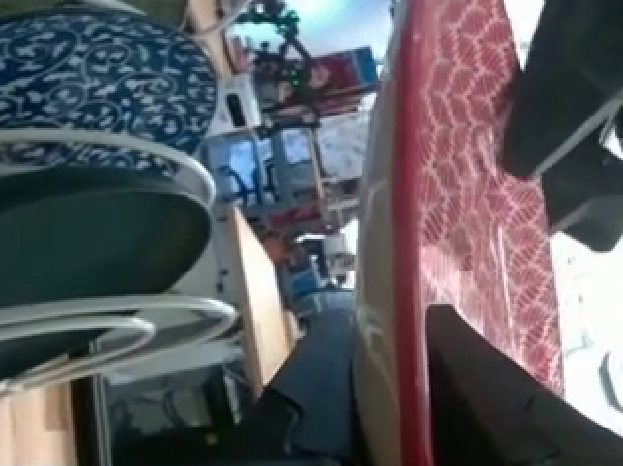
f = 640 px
depth from camera for pixel (351, 441)
Use cm.
About 6.5 cm.
depth from camera for pixel (180, 111)
Use cm.
About 28.1 cm.
depth from camera for pixel (469, 465)
Use cm.
About 6.8 cm.
depth from camera for pixel (521, 188)
Use cm.
About 18.9 cm.
